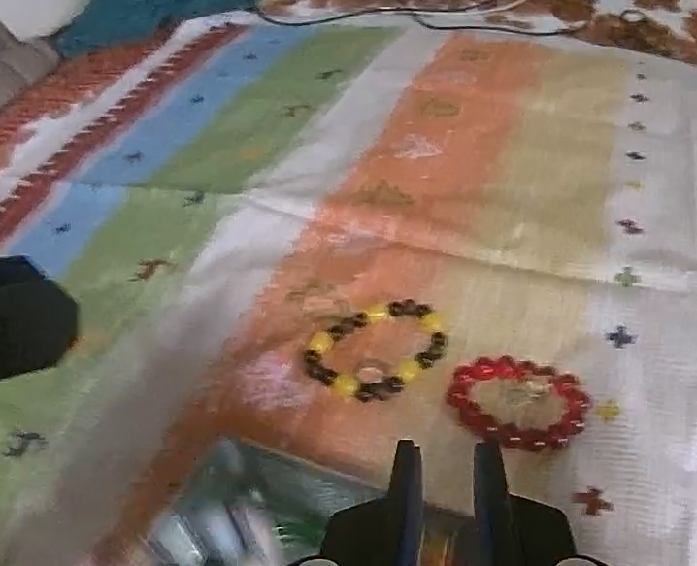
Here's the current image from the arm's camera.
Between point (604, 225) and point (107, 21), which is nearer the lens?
Point (604, 225).

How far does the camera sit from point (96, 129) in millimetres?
642 millimetres.

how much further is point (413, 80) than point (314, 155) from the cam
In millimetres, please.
86 millimetres.

